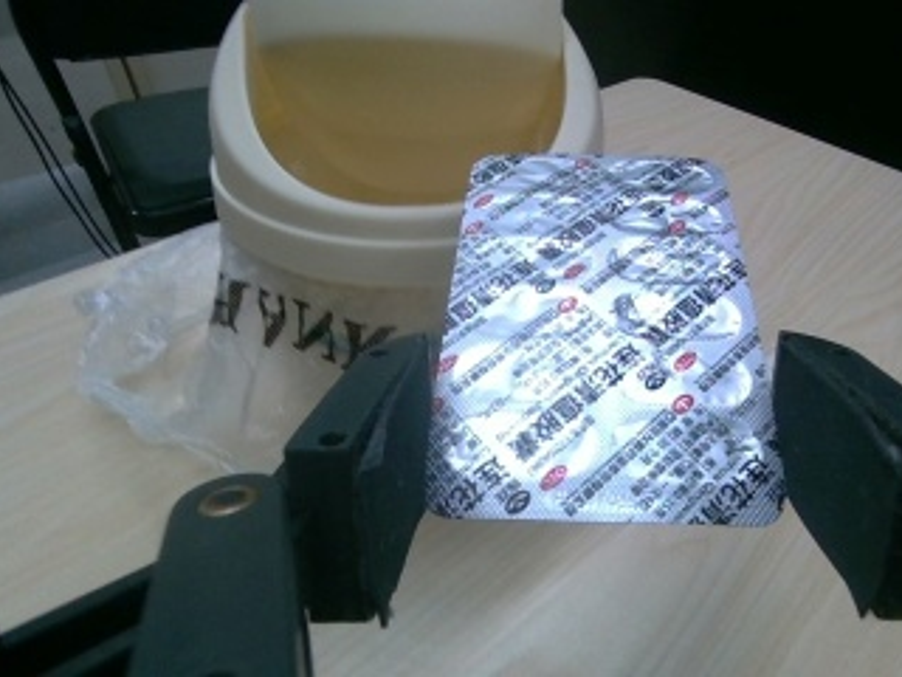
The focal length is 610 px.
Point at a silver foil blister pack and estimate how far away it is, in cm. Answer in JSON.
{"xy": [604, 424], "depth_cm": 9.6}
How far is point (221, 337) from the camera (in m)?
0.19
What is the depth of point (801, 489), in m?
0.09
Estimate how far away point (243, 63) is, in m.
0.18
